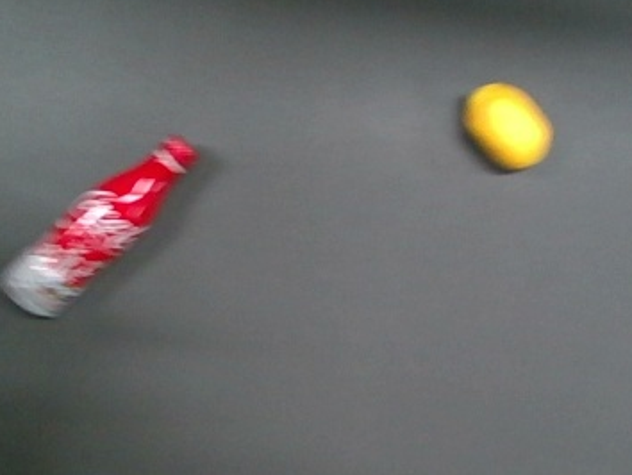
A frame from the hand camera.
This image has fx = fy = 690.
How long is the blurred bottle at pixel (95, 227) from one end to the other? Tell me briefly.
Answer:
around 201 mm
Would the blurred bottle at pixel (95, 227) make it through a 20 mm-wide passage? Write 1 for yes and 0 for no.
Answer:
0
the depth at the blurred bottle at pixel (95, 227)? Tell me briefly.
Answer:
Looks like 567 mm.
